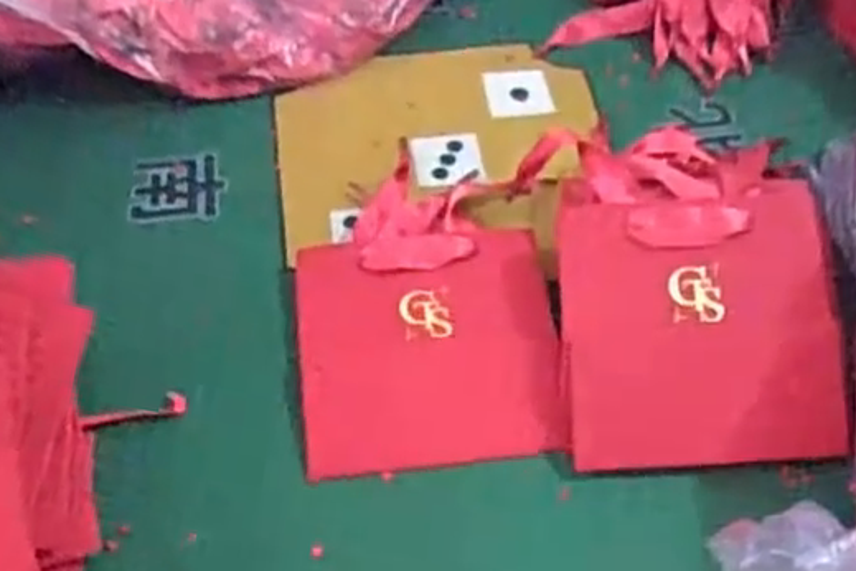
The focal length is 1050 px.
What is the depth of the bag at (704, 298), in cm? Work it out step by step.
Opposite edges: (685, 128), (685, 467)
Actual span ~ 18.6 cm
Span in the image = 467 - 128 = 339 px
Distance = focal length * actual span / span in the image = 1050 * 18.6 / 339 = 57.6 cm
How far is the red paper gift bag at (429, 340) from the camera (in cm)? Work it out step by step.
Opposite edges: (296, 354), (560, 354)
Actual span ~ 14.8 cm
Span in the image = 560 - 296 = 264 px
Distance = focal length * actual span / span in the image = 1050 * 14.8 / 264 = 58.9 cm
